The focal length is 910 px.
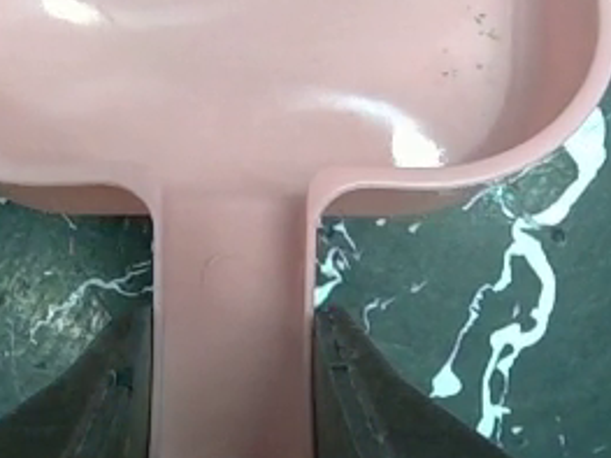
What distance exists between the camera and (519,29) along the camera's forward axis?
0.633ft

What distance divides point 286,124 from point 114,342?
7.6 cm

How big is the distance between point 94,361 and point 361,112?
92 millimetres

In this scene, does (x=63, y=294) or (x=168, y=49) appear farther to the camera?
(x=63, y=294)

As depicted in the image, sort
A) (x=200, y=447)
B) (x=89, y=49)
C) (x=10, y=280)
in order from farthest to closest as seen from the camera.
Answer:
(x=10, y=280)
(x=89, y=49)
(x=200, y=447)

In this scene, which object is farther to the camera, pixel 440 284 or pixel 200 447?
pixel 440 284

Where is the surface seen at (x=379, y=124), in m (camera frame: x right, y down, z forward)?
(0.015, -0.021, 0.188)

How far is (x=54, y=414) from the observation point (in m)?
0.096

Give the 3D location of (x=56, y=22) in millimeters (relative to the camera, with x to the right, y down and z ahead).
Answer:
(-52, -44, 188)

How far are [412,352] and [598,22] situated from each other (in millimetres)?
95

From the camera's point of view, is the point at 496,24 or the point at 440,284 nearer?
the point at 496,24

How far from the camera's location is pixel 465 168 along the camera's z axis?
15.1 cm

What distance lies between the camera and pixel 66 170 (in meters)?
0.146

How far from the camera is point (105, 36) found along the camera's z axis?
18.9 cm

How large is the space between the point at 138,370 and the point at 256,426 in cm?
3.3

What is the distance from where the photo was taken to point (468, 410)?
0.750 feet

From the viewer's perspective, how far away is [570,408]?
0.232 meters

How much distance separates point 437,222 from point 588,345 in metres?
0.049

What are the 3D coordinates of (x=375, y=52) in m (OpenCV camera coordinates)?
(0.014, -0.037, 0.192)

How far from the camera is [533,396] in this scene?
0.230m

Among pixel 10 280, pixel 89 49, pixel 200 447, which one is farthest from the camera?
pixel 10 280

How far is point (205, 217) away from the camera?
0.492ft
